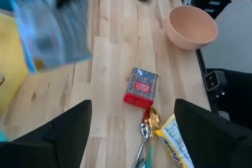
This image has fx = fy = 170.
Prompt: Give me the range from the camera to the shiny gold metal spoon located at x=150, y=121. Measure in centimetres. A rough figure will do.
Response: Around 39 cm.

Prompt: What's the z-distance of the small rectangular red patterned tin located at x=141, y=85 from the camera, in centimetres? A rough figure will do.
Response: Around 39 cm.

Prompt: how wide is the smooth round pink bowl located at x=192, y=26, more than 30 cm? Reply YES or NO.
Response: NO.

Prompt: ok so the yellow-and-white crinkled noodle packet located at x=176, y=142 and the smooth round pink bowl located at x=192, y=26, which one is further away from the camera in this shot
Response: The smooth round pink bowl.

